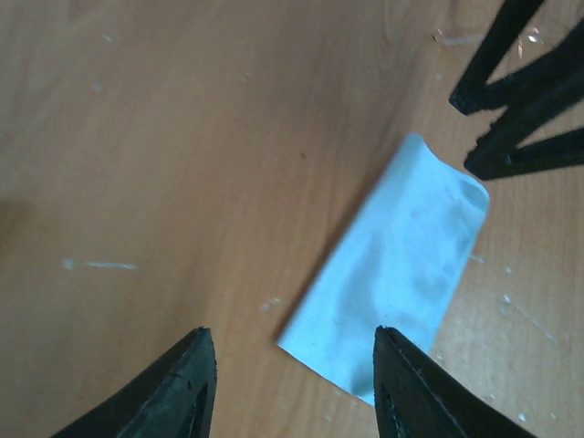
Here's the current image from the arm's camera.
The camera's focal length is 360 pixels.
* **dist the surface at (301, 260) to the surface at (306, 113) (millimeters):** 90
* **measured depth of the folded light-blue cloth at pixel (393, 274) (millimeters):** 190
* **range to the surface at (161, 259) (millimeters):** 178
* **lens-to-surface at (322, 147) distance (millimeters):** 209
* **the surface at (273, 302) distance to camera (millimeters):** 179
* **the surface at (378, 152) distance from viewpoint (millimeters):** 213
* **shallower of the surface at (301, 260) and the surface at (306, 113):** surface at (301, 260)
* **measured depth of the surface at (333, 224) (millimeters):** 195
